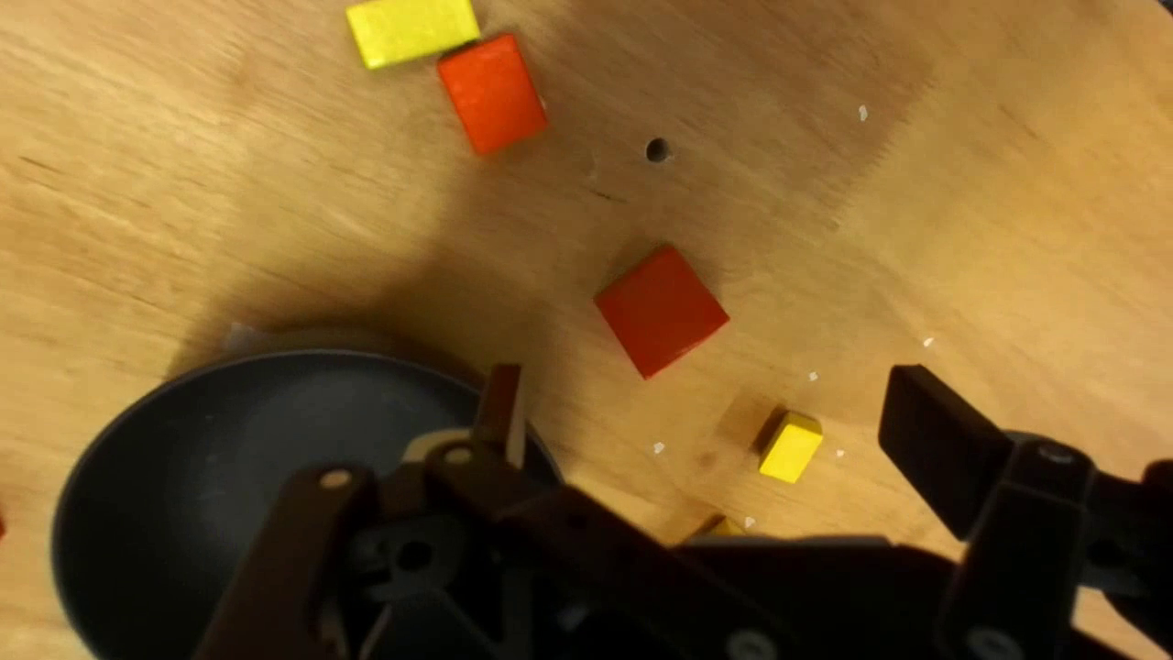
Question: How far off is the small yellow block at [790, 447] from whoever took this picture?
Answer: Roughly 312 mm

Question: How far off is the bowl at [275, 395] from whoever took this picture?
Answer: Roughly 268 mm

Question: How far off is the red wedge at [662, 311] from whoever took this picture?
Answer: Roughly 264 mm

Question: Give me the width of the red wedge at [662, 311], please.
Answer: Roughly 40 mm

